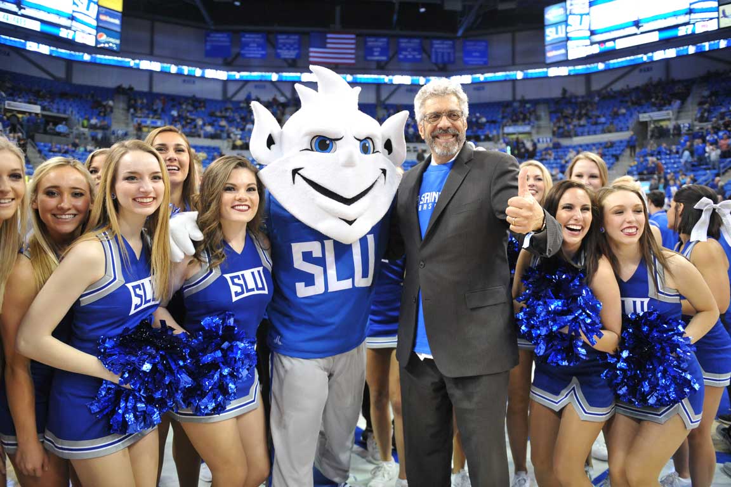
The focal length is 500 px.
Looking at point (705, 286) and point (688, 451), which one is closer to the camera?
point (705, 286)

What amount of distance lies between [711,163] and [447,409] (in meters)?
16.2

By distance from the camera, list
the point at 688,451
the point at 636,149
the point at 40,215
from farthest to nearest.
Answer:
the point at 636,149, the point at 688,451, the point at 40,215

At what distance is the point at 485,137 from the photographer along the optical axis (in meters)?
21.4

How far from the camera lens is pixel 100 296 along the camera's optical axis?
6.33ft

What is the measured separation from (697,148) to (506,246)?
17.4 m

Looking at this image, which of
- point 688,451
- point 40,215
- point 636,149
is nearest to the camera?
point 40,215

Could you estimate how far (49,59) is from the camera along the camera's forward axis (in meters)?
18.9

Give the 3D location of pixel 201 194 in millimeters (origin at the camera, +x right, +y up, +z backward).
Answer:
(-796, 236, -2420)

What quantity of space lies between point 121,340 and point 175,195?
56.9 inches

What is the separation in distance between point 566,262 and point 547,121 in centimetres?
2097

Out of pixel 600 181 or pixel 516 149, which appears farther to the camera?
pixel 516 149

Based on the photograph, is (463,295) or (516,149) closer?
(463,295)

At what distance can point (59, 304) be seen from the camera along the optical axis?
6.10 ft

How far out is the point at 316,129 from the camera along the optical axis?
244cm

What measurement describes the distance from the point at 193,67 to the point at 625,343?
72.2 ft

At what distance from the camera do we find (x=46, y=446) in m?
2.02

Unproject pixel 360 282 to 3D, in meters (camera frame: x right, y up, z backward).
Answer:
(-0.03, -0.20, -2.57)

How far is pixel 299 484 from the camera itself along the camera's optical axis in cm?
245

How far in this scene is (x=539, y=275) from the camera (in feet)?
7.97

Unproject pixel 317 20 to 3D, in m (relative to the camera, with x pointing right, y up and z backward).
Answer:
(-2.02, 9.41, -21.05)

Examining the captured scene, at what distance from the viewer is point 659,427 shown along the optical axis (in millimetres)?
2281

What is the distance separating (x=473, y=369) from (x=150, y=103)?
21524 mm
